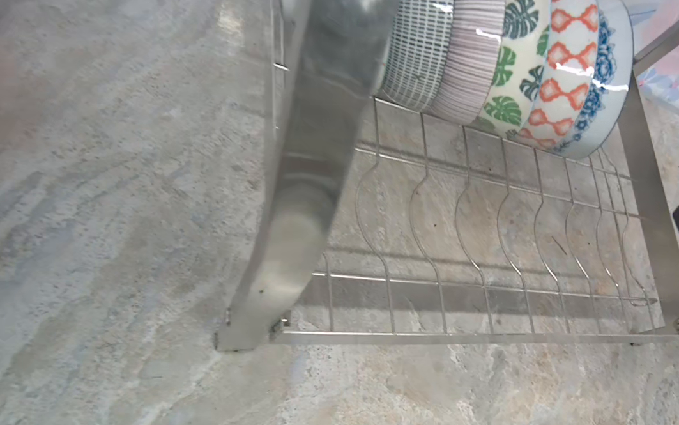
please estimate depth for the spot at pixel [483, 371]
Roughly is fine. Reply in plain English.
From the viewpoint of this photo, the spot at pixel [483, 371] is 303 mm away.
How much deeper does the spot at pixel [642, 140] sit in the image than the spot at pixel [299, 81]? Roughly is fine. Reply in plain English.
The depth of the spot at pixel [642, 140] minus the depth of the spot at pixel [299, 81] comes out to 284 mm.
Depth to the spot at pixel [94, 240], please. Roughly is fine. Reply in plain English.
Looking through the camera, the spot at pixel [94, 240] is about 261 mm away.
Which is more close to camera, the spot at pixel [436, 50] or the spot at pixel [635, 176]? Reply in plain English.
From the camera's viewpoint, the closer of the spot at pixel [436, 50] and the spot at pixel [635, 176] is the spot at pixel [436, 50].
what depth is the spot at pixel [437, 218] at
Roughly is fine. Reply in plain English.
The camera is separated from the spot at pixel [437, 218] by 346 mm.
